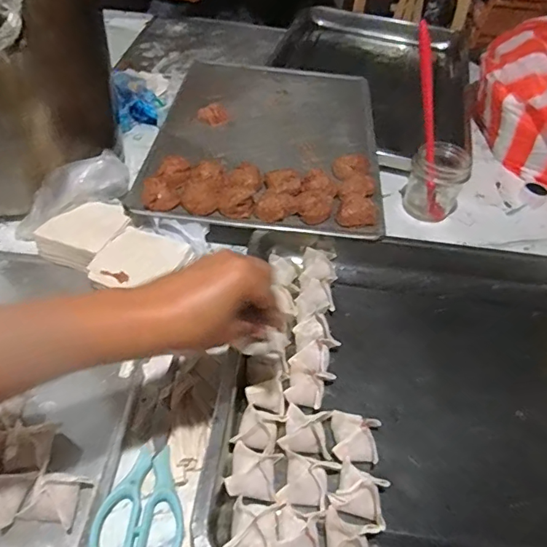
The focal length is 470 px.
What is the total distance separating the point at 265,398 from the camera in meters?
0.45

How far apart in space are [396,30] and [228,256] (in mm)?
1154

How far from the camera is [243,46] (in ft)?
3.53

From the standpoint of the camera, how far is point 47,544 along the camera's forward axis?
367 mm

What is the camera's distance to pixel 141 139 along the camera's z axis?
30.86 inches

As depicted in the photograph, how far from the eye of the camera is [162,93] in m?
0.88

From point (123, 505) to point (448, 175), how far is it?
22.23 inches

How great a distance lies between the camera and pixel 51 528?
0.37m

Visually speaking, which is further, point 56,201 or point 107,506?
point 56,201

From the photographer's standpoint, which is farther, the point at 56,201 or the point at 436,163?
the point at 436,163

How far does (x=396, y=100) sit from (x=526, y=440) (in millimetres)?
875

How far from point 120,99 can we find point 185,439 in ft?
1.85

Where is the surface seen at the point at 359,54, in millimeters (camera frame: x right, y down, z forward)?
(206, -526, 1130)

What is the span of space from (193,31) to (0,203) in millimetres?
722

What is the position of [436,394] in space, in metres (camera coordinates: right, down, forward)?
(0.173, 0.129, 0.499)

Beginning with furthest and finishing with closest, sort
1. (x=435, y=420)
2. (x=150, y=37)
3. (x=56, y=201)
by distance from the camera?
(x=150, y=37) > (x=56, y=201) > (x=435, y=420)

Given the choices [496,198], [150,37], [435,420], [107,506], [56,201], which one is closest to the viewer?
[107,506]

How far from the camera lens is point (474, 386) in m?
0.51

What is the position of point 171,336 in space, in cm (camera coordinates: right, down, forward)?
(-6.7, 4.1, 30.8)

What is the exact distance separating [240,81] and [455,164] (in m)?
0.42

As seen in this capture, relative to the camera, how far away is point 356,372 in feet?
1.67

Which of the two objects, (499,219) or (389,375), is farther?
(499,219)

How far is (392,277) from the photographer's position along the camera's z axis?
0.60 m
